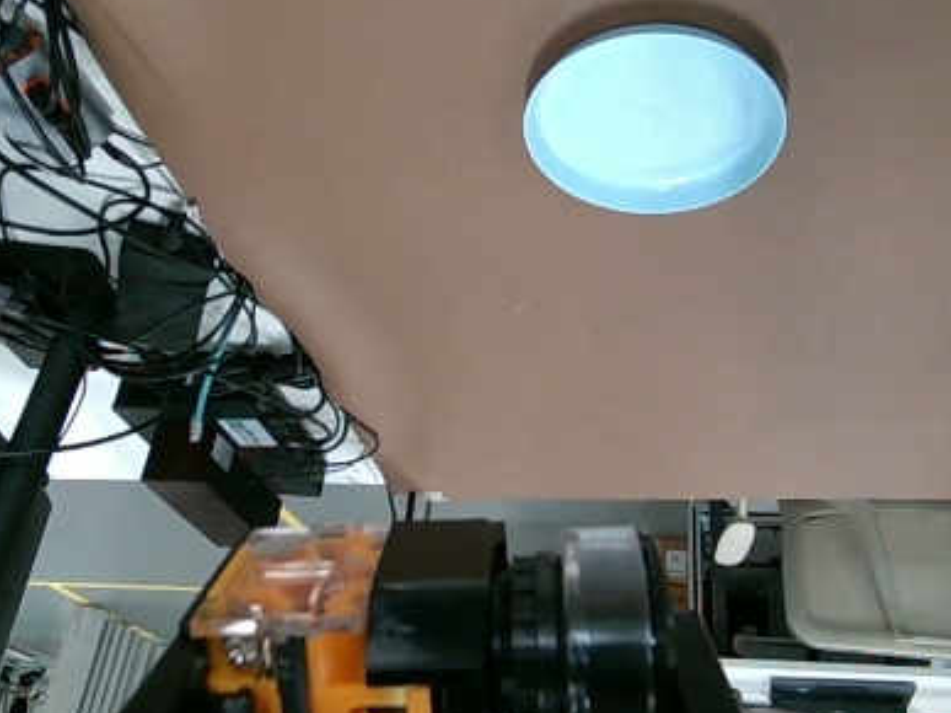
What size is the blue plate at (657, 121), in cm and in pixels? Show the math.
Real span ≈ 18.6 cm
Edge pixels: (524, 119), (785, 119)
Span in the image = 785 − 524 = 261 px
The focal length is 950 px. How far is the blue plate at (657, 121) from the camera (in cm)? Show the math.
Depth = focal length × real span / span in the image = 950 × 18.6 / 261 = 67.7 cm
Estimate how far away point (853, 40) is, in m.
0.628
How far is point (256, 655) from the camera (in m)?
0.127
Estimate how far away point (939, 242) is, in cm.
79.4
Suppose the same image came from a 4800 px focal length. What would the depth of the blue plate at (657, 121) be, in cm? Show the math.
Depth = focal length × real span / span in the image = 4800 × 18.6 / 261 = 342.1 cm
